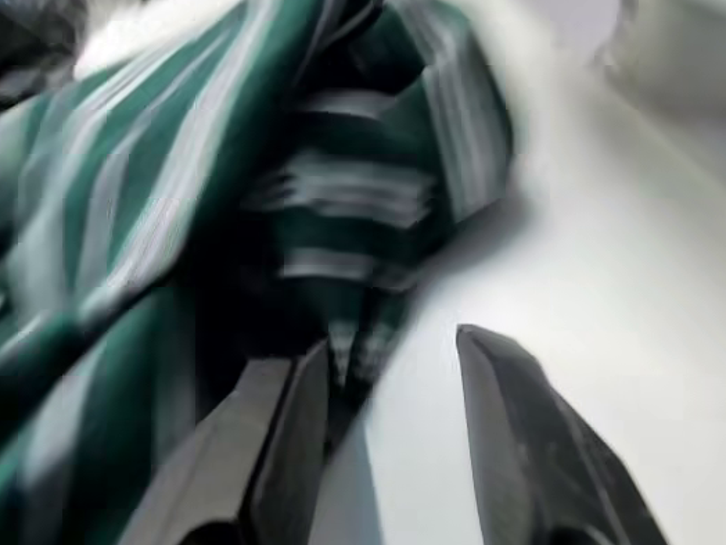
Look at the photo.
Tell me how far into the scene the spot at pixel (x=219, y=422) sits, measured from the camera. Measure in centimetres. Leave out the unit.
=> 6.6
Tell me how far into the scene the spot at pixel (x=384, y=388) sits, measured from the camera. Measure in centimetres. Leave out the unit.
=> 11.5
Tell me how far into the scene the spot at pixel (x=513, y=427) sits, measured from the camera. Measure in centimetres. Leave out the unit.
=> 6.2
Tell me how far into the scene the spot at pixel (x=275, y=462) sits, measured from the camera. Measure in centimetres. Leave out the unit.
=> 6.2
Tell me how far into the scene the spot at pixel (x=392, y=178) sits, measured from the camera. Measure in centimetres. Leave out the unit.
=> 12.5
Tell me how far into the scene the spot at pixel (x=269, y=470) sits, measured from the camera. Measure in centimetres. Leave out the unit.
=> 6.1
